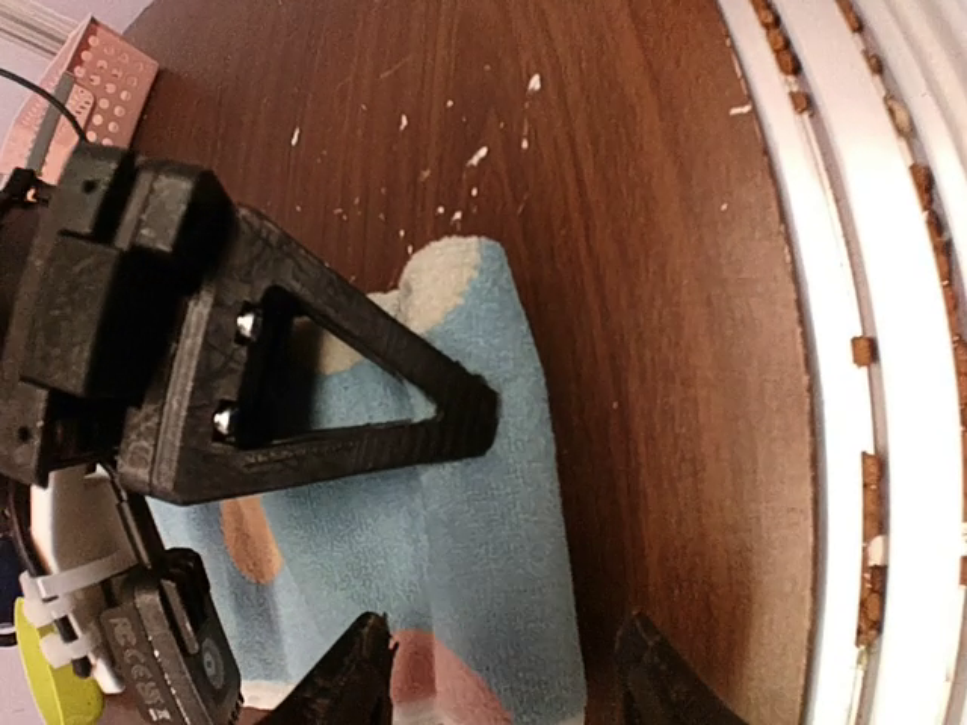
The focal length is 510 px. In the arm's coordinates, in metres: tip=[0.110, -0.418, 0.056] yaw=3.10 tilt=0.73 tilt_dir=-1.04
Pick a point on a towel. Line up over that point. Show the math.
Towel: pixel (447, 547)
Where the gripper would land: (539, 615)
Error right in the picture ≈ -0.022 m
Error up in the picture ≈ 0.015 m
Picture right, in the arm's axes = (cos(yaw), sin(yaw)) = (cos(3.10), sin(3.10)) = (-0.999, 0.042)
Picture up, in the arm's axes = (-sin(yaw), cos(yaw)) = (-0.042, -0.999)
Move = error right · picture right + error up · picture up = -0.022 · (-0.999, 0.042) + 0.015 · (-0.042, -0.999) = (0.021, -0.016) m
Target = tip + move = (0.110, -0.418) + (0.021, -0.016) = (0.131, -0.434) m
Distance to move = √(0.021² + (-0.016)²) = 0.026 m
Already lined up (within 0.02 m)? 0.026 ≥ 0.02, so no
